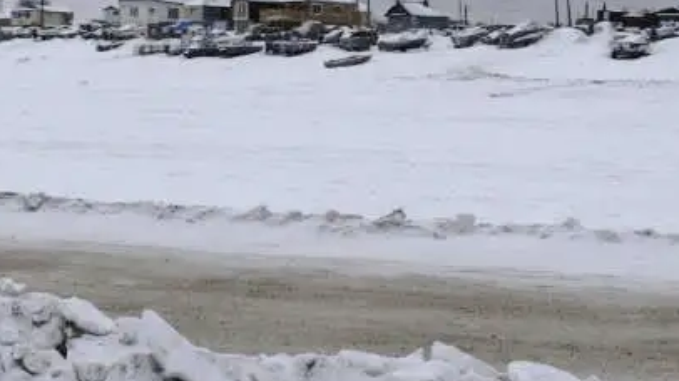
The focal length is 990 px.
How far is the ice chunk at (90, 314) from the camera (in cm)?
622.3
